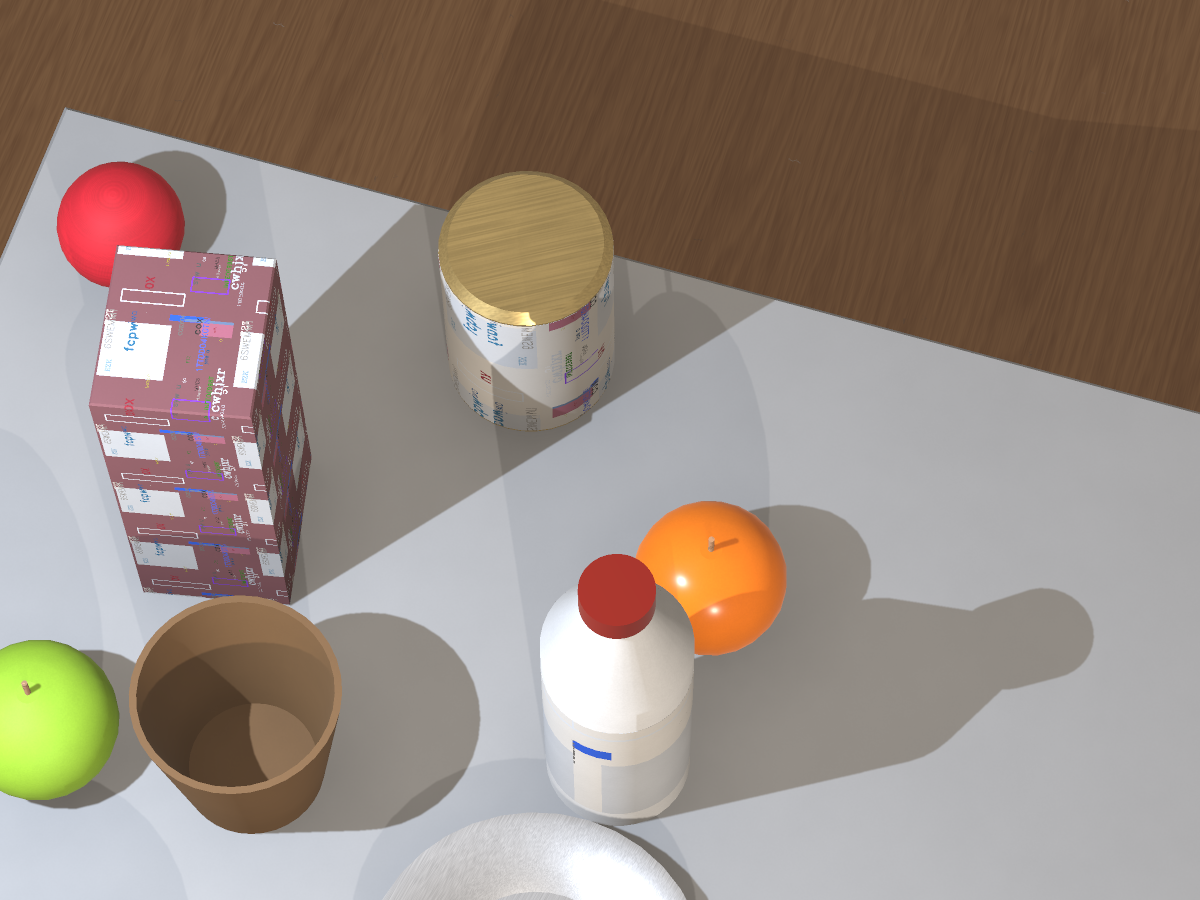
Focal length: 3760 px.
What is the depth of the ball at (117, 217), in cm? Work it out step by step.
Actual span ≈ 5.6 cm
Endpoints: (61, 248), (172, 189)
Span in pixels = √((172 - 61)² + (248 - 189)²) = 126 px
Distance = focal length × actual span / span in pixels = 3760 × 5.6 / 126 = 167.1 cm
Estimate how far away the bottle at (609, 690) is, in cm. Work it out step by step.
Actual span ≈ 5.9 cm
Endpoints: (542, 690), (692, 690)
Span in pixels = 692 - 542 = 150 px
Distance = focal length × actual span / span in pixels = 3760 × 5.9 / 150 = 147.9 cm
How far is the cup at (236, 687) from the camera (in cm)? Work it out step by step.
Actual span ≈ 9.5 cm
Endpoints: (205, 817), (258, 597)
Span in pixels = √((258 - 205)² + (817 - 597)²) = 226 px
Distance = focal length × actual span / span in pixels = 3760 × 9.5 / 226 = 158.1 cm
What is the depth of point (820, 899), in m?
1.572
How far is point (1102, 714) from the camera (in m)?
1.607
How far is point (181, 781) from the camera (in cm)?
150.7
